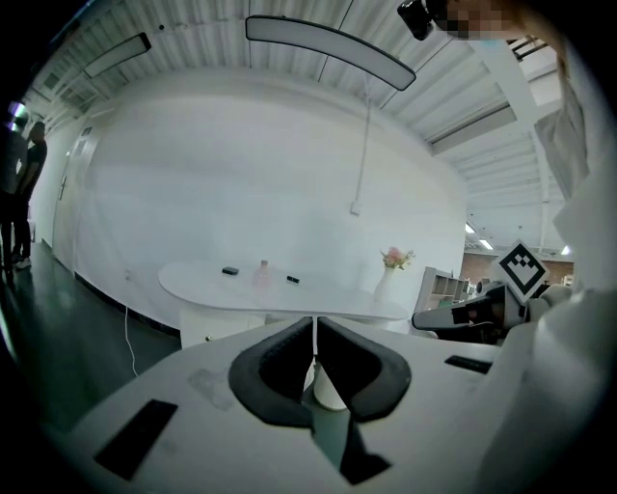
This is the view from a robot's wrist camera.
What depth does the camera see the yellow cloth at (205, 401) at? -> I can't answer that: there isn't a yellow cloth in the photo.
